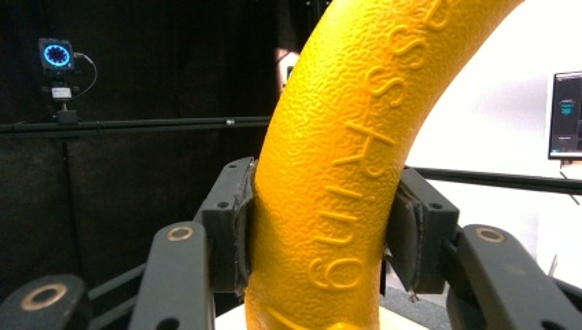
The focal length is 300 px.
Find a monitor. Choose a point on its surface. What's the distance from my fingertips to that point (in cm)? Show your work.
Where the fingertips would meet: at (314, 182), depth ≈ 11.2 cm
Monitor: at (566, 114), depth ≈ 120.8 cm
Forward = object depth − fingertip depth = 120.8 − 11.2 = 109.6 cm
Right of the fingertips ≈ 111.5 cm
Down from the fingertips ≈ -20.9 cm
Distance = √(forward² + right² + down²) = √(109.6² + 111.5² + (-20.9)²) = 157.7 cm
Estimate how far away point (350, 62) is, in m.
0.069
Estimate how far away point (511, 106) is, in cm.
132.0
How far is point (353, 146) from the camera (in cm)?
7.1
